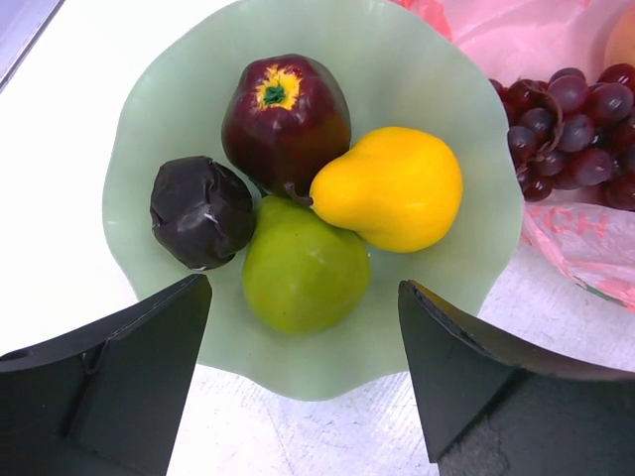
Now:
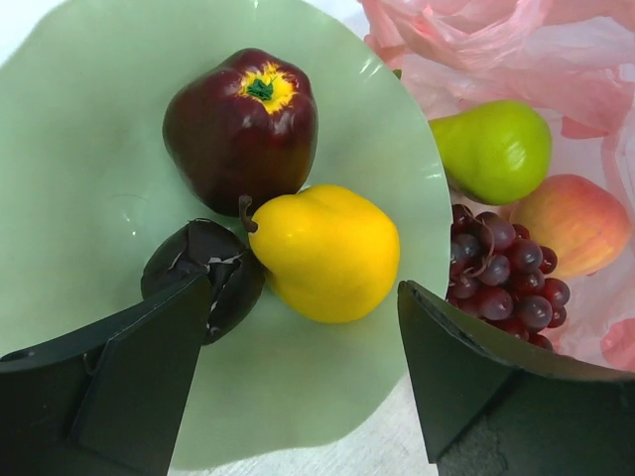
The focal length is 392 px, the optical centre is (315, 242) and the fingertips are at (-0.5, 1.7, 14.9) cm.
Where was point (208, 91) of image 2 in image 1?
[239, 120]
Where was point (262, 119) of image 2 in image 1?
[286, 117]
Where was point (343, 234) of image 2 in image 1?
[390, 177]
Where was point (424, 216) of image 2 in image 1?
[478, 127]
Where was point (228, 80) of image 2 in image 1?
[248, 103]
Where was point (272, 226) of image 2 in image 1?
[325, 194]
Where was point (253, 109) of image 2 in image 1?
[276, 114]
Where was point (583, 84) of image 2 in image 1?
out of view
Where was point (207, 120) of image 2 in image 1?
[249, 140]
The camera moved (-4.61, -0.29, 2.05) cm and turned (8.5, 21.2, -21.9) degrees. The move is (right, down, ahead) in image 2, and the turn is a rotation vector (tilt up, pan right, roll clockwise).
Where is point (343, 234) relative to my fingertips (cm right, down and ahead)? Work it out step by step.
Match in image 1: (390, 177)
Lens distortion: small
Without the rotation = (390, 177) rotated by (-8.5, -21.2, 21.9) degrees = (254, 240)
Parallax in x = 254 - 343 = -89 px
Pixels from centre = 254 - 315 = -61 px
Depth = (focal length * move right - pixels from centre * move ahead) / parallax = (392 * (-4.61) - (-61) * 2.05) / (-89) = (-1807.12 - (-125.05)) / (-89) = -1682.07 / (-89) = 18.9 cm
Right of the camera = (x - centre x) * depth / focal length = (343 - 315) * 18.9 / 392 = 1.3 cm
Down from the camera = (y - centre y) * depth / focal length = (234 - 242) * 18.9 / 392 = -0.4 cm
Offset = (right, down, depth) - fingertips = (1.3, -0.4, 18.9) - (-0.5, 1.7, 14.9) = (1.8, -2.1, 4.0) cm
If I closed now, would that point be between the fingertips? no
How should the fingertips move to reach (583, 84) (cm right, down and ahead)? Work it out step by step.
Match in image 1: out of view, so can't triangulate
Depth by eye: about 27.7 cm
Right of the camera: about 19.3 cm
Down from the camera: about -11.3 cm
Offset = (right, down, depth) - fingertips = (19.3, -11.3, 27.7) - (-0.5, 1.7, 14.9) = (19.8, -13.0, 12.8) cm
If I closed now, would that point be between the fingertips? no
